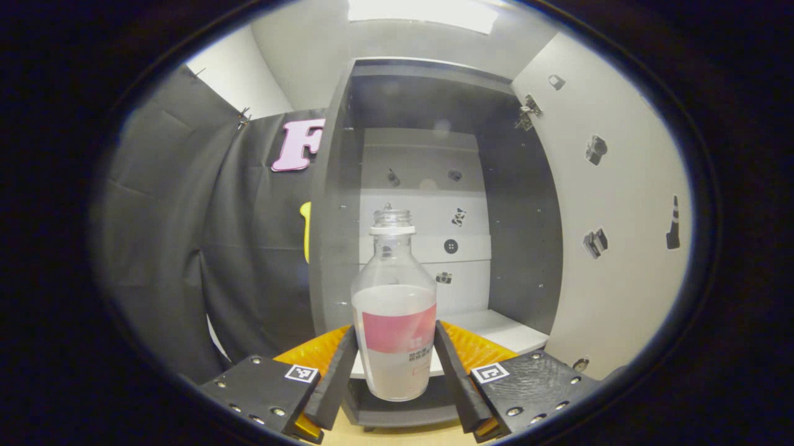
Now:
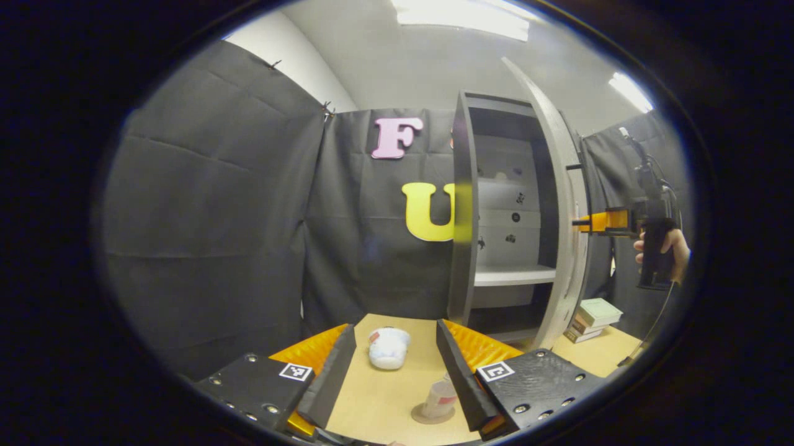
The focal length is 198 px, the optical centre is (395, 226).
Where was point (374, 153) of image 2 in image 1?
[275, 165]
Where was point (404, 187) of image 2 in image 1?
[303, 207]
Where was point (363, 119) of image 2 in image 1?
[273, 125]
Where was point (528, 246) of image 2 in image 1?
[472, 287]
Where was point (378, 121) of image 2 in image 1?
[287, 126]
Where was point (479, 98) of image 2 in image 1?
[379, 65]
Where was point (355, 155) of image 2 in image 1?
[254, 168]
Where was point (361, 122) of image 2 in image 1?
[270, 129]
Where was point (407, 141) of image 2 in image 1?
[314, 147]
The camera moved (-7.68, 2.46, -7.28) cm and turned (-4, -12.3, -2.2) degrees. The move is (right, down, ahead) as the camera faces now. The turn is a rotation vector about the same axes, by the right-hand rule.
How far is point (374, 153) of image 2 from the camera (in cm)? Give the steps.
In image 1: (275, 165)
Lens distortion: too large to triangulate
Estimated depth: about 32.8 cm
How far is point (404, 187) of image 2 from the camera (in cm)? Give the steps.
In image 1: (303, 207)
Lens distortion: too large to triangulate
Estimated depth: about 31.4 cm
